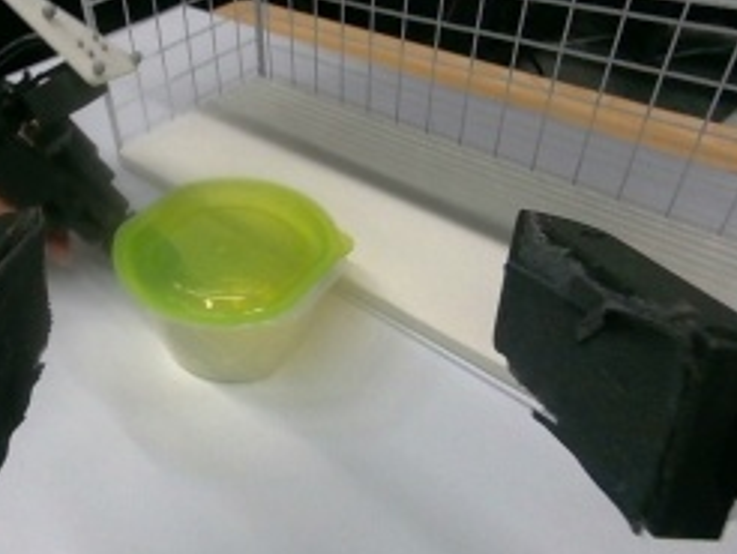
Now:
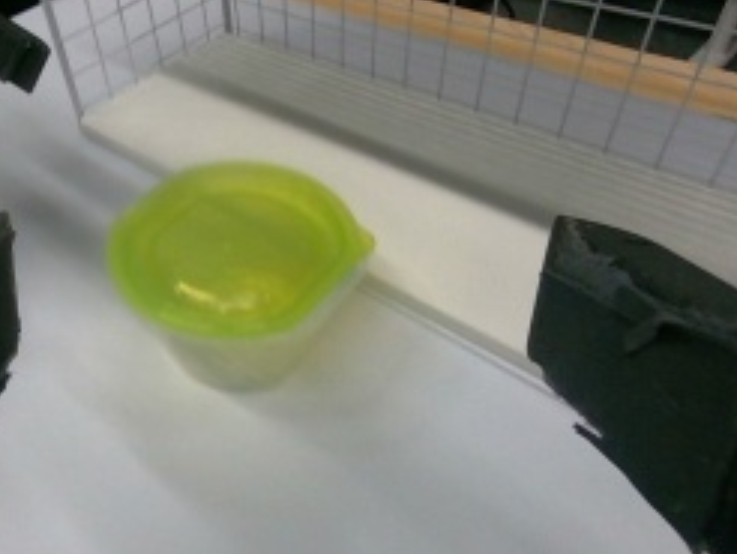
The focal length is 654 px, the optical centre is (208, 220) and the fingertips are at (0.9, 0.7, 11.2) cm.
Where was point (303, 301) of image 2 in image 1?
[283, 297]
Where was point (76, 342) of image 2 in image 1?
[93, 341]
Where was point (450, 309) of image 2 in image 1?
[428, 319]
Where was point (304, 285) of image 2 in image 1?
[285, 285]
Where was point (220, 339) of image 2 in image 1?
[205, 325]
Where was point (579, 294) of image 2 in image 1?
[538, 285]
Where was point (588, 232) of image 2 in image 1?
[548, 225]
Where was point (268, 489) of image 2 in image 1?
[253, 474]
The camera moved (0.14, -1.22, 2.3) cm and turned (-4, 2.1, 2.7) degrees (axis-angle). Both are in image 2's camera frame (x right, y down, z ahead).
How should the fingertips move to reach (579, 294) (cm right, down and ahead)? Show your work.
Same point in image 1: (538, 285)
Lens distortion: small
Corrected for the turn = (538, 285) rotated by (4, -2.1, -2.7) degrees = (509, 224)
Shift in x = 509 − 579 = -70 px
Pixels from centre = 509 − 208 = 301 px
Depth = (focal length × move right − pixels from centre × move ahead) ÷ shift = (654 × 0.14 − 301 × 2.3) ÷ (-70) = (91.56 − 692.3) ÷ (-70) = -600.74 ÷ (-70) = 8.6 cm
Right of the camera = (x − centre x) × depth ÷ focal length = (579 − 208) × 8.6 ÷ 654 = 4.9 cm
Down from the camera = (y − centre y) × depth ÷ focal length = (294 − 220) × 8.6 ÷ 654 = 1.0 cm
Offset = (right, down, depth) − fingertips = (4.9, 1.0, 8.6) − (0.9, 0.7, 11.2) = (4.0, 0.3, -2.6) cm
Is that point where the fingertips would close? maybe
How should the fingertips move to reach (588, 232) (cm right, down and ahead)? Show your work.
Same point in image 1: (548, 225)
Lens distortion: small
Corrected for the turn = (548, 225) rotated by (4, -2.1, -2.7) degrees = (518, 164)
Shift in x = 518 − 588 = -70 px
Pixels from centre = 518 − 208 = 310 px
Depth = (focal length × move right − pixels from centre × move ahead) ÷ shift = (654 × 0.14 − 310 × 2.3) ÷ (-70) = (91.56 − 713) ÷ (-70) = -621.44 ÷ (-70) = 8.9 cm
Right of the camera = (x − centre x) × depth ÷ focal length = (588 − 208) × 8.9 ÷ 654 = 5.2 cm
Down from the camera = (y − centre y) × depth ÷ focal length = (232 − 220) × 8.9 ÷ 654 = 0.2 cm
Offset = (right, down, depth) − fingertips = (5.2, 0.2, 8.9) − (0.9, 0.7, 11.2) = (4.3, -0.5, -2.3) cm
Is that point where the fingertips would close? maybe
